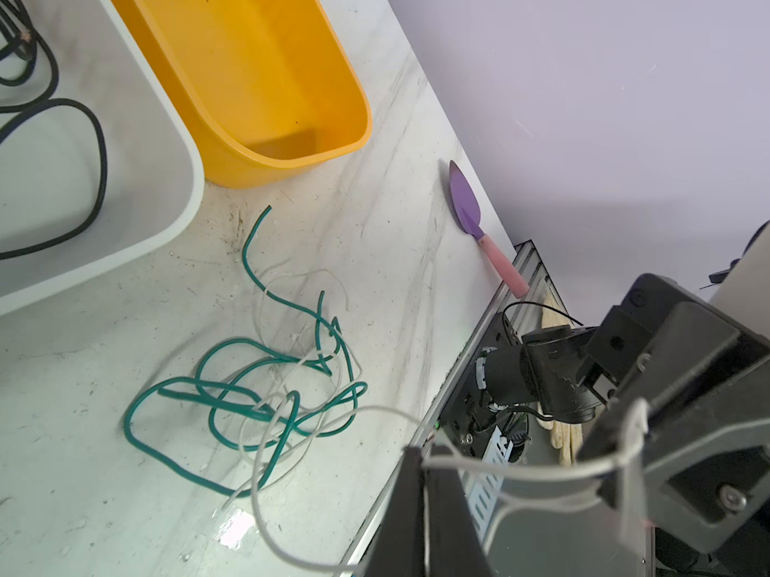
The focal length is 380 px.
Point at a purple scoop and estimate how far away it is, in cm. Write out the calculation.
Location: (467, 211)
Edge pixels: (451, 161), (477, 238)
Size in pixels = √((477 − 451)² + (238 − 161)²) = 81 px
Actual size ≈ 11.0 cm
Distance = focal length × actual size / size in pixels = 380 × 11.0 / 81 = 51.6 cm
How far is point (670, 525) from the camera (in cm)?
12.1
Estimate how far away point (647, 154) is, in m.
0.57
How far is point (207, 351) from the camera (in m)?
0.25
